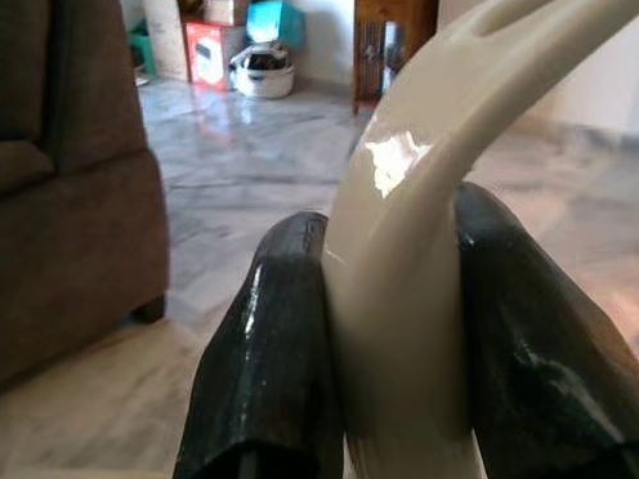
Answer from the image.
1. Range to the point at (75, 117)? No need to be exact.
87 cm
2. Please tell me the depth of the point at (7, 164) as seen from the camera. No need to be exact.
82 cm
3. the depth at the point at (12, 35)? No need to be exact.
80 cm
4. camera distance: the point at (483, 37) less than the point at (30, 255)? (yes/no)
yes
5. How far is the point at (433, 352) from where the picture was taken? No need to be exact.
7 cm
